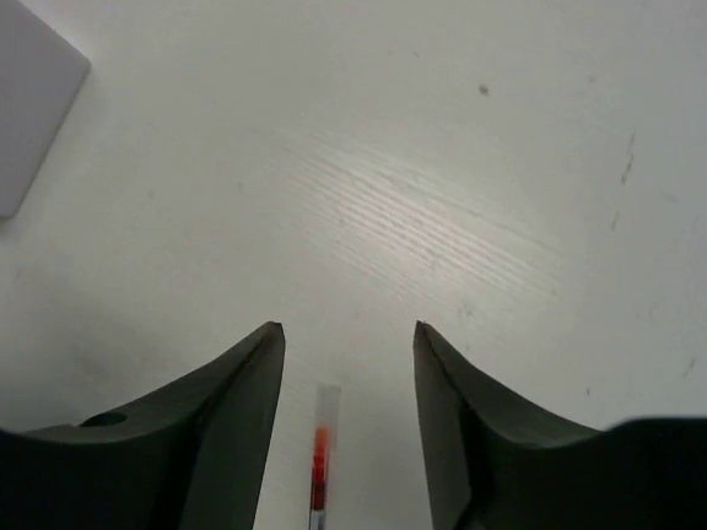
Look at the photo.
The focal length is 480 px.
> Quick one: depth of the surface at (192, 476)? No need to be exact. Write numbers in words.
Seven centimetres
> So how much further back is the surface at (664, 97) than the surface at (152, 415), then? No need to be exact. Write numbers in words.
Twenty-four centimetres
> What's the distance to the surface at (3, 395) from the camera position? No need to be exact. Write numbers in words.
Thirty-seven centimetres
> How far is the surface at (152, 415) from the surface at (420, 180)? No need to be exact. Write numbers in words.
Twenty-eight centimetres
